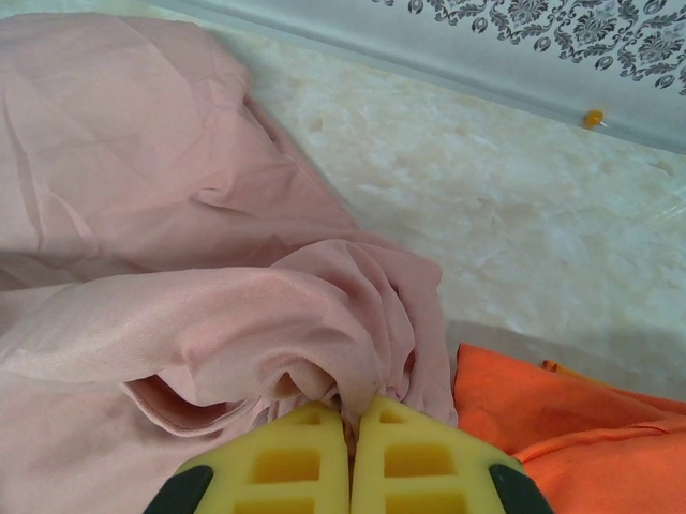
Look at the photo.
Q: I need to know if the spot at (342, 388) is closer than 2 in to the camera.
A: No.
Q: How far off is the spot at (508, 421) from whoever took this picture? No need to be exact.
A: 24 cm.
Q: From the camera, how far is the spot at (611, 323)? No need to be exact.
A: 33 cm.
